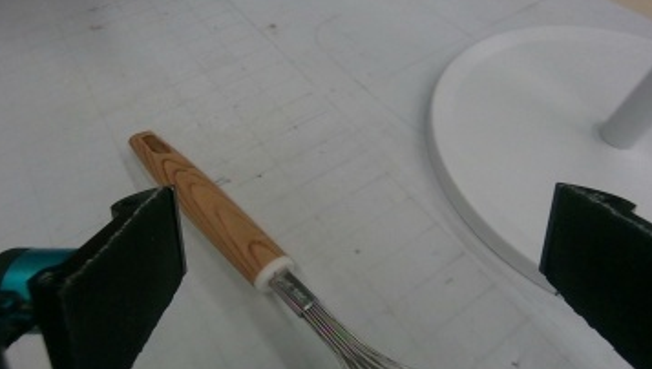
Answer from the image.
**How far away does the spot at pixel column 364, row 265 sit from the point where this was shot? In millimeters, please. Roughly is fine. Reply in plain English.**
The distance between the lens and the spot at pixel column 364, row 265 is 189 mm.

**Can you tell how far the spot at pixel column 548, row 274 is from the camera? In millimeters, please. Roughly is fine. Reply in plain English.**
The distance from the camera to the spot at pixel column 548, row 274 comes out to 93 mm.

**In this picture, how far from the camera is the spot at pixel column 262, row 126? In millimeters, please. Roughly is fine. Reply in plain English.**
Judging by eye, the spot at pixel column 262, row 126 is 240 mm from the camera.

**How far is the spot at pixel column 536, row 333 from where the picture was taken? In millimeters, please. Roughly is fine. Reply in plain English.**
The z-distance from the camera to the spot at pixel column 536, row 333 is 171 mm.

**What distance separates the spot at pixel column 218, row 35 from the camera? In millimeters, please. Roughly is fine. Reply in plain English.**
The depth of the spot at pixel column 218, row 35 is 295 mm.

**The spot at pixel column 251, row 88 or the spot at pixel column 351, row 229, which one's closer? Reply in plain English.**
Looking at the spot at pixel column 351, row 229 and the spot at pixel column 251, row 88, what sits nearer the lens is the spot at pixel column 351, row 229.

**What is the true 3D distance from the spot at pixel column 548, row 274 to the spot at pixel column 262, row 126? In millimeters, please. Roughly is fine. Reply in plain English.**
Measured in 3D, the distance from the spot at pixel column 548, row 274 to the spot at pixel column 262, row 126 is 182 mm.

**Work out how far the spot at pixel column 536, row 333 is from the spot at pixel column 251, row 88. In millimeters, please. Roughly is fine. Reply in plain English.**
The distance separating the spot at pixel column 536, row 333 and the spot at pixel column 251, row 88 is roughly 209 mm.

